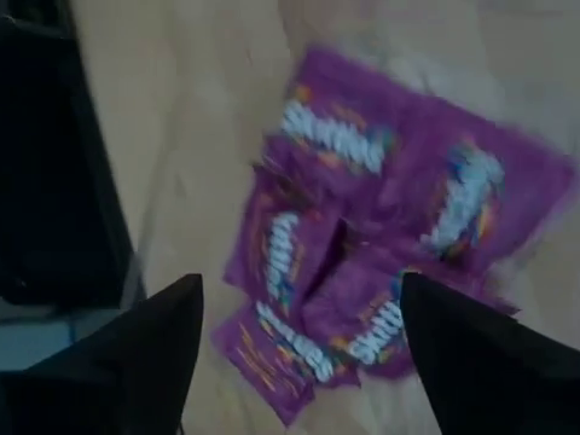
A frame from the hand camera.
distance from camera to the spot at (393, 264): 0.188 metres.
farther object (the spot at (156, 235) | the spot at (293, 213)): The spot at (156, 235).
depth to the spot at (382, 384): 0.229 metres.
